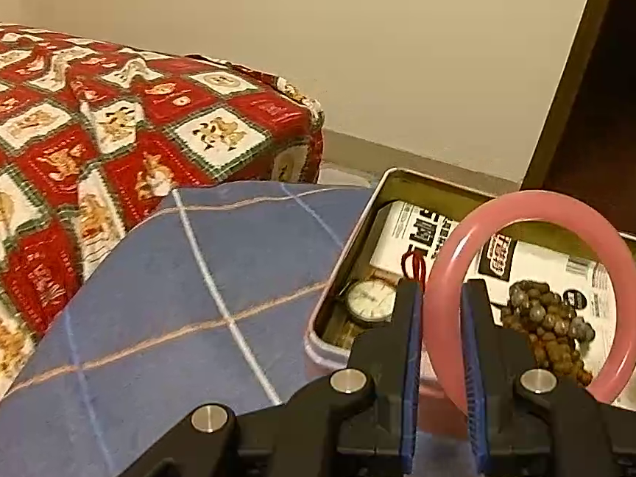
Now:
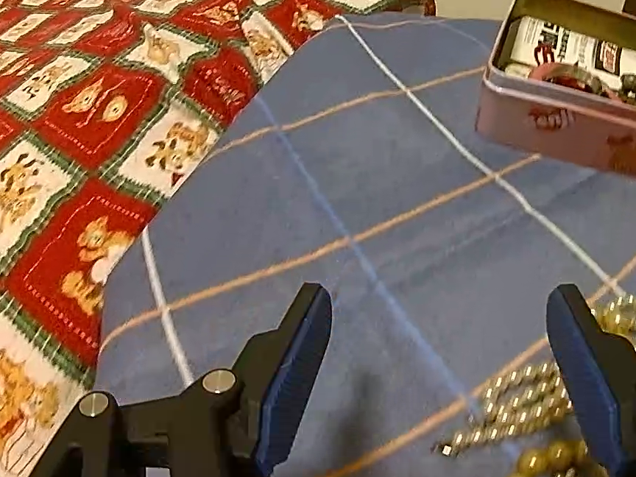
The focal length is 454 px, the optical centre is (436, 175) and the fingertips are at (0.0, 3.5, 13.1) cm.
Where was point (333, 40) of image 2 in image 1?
[158, 233]
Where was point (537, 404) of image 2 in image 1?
out of view
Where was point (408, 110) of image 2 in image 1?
[228, 351]
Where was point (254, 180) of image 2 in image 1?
[56, 428]
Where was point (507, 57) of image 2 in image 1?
[365, 266]
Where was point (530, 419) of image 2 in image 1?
out of view
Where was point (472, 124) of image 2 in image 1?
[303, 371]
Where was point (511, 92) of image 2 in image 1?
[332, 364]
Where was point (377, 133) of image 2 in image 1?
[189, 382]
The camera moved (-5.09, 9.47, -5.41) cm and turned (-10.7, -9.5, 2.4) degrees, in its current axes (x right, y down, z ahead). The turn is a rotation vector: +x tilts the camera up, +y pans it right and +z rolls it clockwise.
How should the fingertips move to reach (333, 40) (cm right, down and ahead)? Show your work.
In image 1: (158, 233)
Lens distortion: too large to triangulate
Depth ≈ 32.4 cm
Right of the camera ≈ -7.8 cm
Down from the camera ≈ -10.2 cm
From the fingertips = (right, down, depth) − fingertips = (-7.8, -10.2, 32.4) − (0.0, 3.5, 13.1) = (-7.8, -13.7, 19.3) cm
Between the fingers? no
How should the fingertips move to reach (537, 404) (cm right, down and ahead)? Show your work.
In image 1: out of view, so can't triangulate
Depth ≈ 15.2 cm
Right of the camera ≈ 3.8 cm
Down from the camera ≈ 8.6 cm
From the fingertips = (right, down, depth) − fingertips = (3.8, 8.6, 15.2) − (0.0, 3.5, 13.1) = (3.8, 5.1, 2.1) cm
Between the fingers? no
